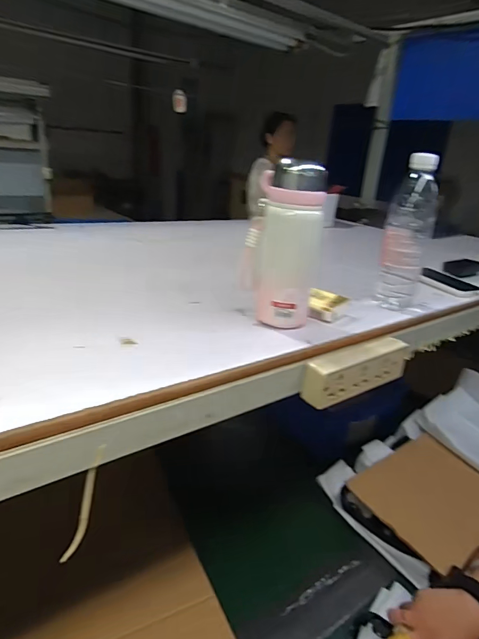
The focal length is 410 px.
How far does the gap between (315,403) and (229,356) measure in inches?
4.93

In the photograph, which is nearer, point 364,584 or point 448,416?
point 364,584

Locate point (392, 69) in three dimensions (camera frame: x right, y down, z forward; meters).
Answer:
(0.612, -0.999, 1.645)

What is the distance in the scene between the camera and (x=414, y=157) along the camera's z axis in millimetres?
602

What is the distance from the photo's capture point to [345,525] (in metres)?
0.82

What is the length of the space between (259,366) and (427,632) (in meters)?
0.47

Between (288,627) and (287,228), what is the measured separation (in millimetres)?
626

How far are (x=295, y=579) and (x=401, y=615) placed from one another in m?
0.17

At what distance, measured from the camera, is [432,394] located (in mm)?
1088

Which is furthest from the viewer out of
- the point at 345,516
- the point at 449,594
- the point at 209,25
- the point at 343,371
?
the point at 209,25

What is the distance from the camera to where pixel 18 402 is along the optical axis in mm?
342

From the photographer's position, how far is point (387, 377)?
565 mm

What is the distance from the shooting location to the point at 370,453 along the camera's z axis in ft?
3.02

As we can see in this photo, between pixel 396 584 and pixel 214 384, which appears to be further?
pixel 396 584

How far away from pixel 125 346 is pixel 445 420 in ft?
3.42

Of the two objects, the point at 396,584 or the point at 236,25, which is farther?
the point at 236,25

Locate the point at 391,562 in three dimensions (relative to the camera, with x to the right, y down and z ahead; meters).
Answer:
(0.278, 0.443, 0.752)

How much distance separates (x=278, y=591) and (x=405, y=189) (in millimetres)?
679

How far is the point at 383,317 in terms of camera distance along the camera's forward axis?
24.11 inches

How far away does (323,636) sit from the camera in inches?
24.73

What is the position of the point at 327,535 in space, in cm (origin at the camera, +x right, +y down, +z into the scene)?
(16.7, 41.1, 78.2)

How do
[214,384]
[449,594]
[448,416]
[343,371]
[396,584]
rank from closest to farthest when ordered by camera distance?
1. [214,384]
2. [343,371]
3. [449,594]
4. [396,584]
5. [448,416]

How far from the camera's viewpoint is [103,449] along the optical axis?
0.36m
